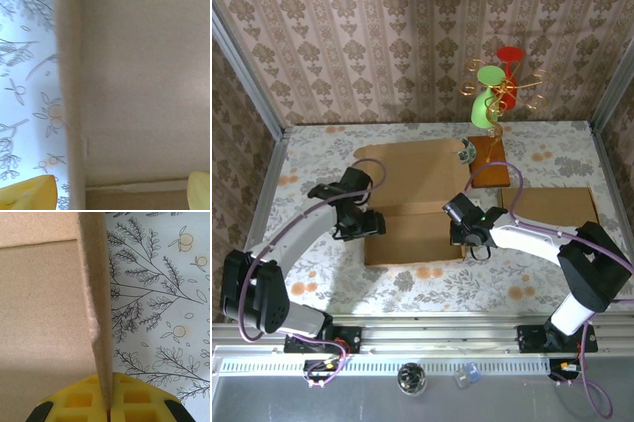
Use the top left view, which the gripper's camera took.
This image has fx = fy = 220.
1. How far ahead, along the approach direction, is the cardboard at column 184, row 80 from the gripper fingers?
0.103 metres
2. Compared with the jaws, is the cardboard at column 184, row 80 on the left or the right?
right
